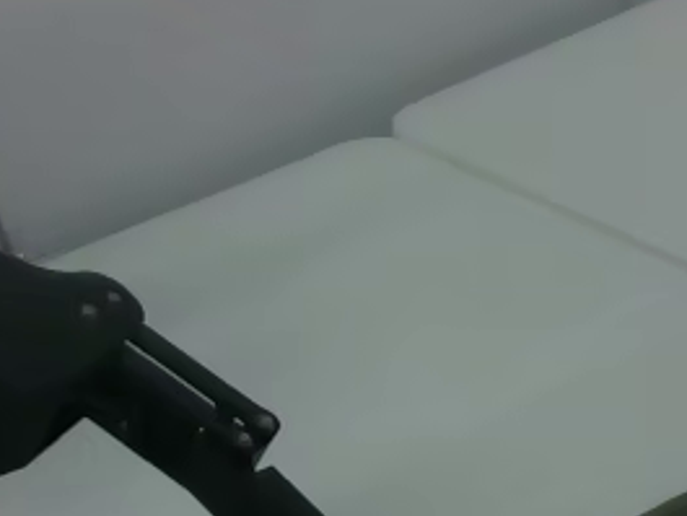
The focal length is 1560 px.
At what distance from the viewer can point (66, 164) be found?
82.9cm

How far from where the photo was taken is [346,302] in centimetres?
68.2

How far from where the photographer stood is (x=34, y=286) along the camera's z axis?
1.179 ft

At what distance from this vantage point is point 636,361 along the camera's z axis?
58.3 centimetres

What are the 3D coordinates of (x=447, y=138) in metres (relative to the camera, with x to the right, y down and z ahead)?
(0.054, -0.062, 0.827)

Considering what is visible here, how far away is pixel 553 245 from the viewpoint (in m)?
0.69

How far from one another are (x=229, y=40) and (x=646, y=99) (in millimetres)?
222

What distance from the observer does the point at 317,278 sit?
2.329 feet

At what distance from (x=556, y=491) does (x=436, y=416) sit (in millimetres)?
74

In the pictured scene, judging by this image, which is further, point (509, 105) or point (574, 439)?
point (509, 105)

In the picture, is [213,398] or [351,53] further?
[351,53]

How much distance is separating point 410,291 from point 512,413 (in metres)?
0.12

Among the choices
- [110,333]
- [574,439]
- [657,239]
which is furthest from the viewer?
[657,239]

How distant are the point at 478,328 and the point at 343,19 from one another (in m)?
0.30

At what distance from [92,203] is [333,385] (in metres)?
0.27

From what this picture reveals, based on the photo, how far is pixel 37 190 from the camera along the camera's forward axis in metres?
0.83

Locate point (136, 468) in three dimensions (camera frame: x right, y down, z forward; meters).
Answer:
(-0.079, 0.080, 0.591)

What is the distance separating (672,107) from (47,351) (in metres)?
0.51

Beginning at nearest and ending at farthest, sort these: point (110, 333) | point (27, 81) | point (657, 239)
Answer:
point (110, 333) → point (657, 239) → point (27, 81)

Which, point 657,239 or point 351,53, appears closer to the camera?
point 657,239

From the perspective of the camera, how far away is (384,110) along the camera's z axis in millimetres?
898

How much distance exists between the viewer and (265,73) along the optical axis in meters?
0.87

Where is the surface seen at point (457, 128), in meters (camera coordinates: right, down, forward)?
(0.060, -0.068, 0.836)
